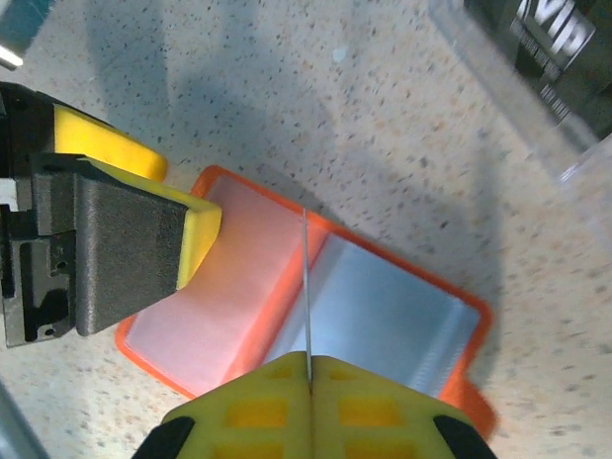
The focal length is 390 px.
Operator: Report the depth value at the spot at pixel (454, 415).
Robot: Around 6.3 centimetres.
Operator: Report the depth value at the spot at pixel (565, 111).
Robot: Around 14.4 centimetres.
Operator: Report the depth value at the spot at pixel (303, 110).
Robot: Around 19.9 centimetres.
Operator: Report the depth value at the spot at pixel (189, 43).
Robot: Around 23.7 centimetres.
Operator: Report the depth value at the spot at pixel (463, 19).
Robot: Around 17.5 centimetres.
